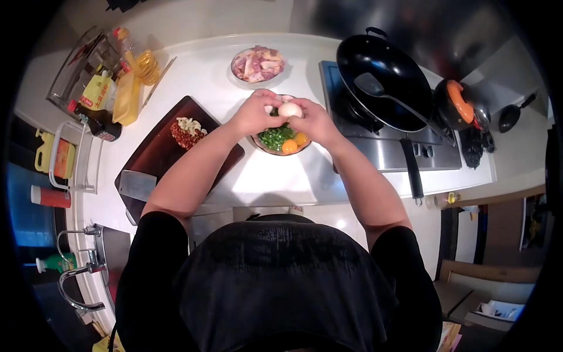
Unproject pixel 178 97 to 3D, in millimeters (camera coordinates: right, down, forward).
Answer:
(-338, -231, 475)

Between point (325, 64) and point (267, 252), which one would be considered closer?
point (267, 252)

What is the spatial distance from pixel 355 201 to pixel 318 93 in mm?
384

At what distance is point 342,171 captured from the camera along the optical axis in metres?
0.307

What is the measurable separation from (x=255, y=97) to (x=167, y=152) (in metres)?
0.322

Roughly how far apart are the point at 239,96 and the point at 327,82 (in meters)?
0.291

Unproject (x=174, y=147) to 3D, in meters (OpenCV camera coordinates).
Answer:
(-0.319, -0.064, 0.458)

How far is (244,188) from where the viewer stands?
1.490 ft

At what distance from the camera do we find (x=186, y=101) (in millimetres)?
475

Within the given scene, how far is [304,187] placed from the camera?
472 mm

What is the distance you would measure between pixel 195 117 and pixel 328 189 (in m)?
0.426

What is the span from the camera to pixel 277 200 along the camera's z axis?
463 millimetres

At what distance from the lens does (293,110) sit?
35.0 centimetres

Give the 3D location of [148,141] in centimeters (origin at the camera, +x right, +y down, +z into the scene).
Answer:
(-41.5, -8.8, 43.5)

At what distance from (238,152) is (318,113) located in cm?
23.3

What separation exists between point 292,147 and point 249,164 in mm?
123

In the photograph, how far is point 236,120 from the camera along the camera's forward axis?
307 mm

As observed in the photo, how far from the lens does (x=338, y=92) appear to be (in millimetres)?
528

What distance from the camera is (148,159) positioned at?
0.421m
